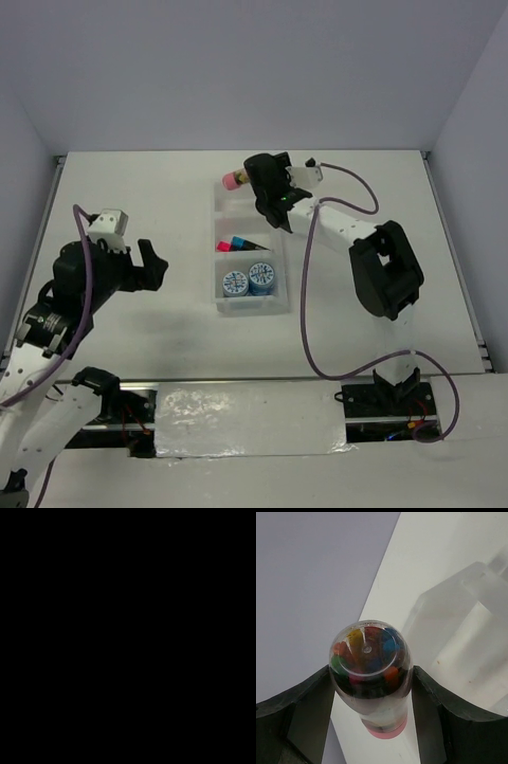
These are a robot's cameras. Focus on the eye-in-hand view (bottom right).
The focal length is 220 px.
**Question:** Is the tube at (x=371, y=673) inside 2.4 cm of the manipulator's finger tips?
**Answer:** No.

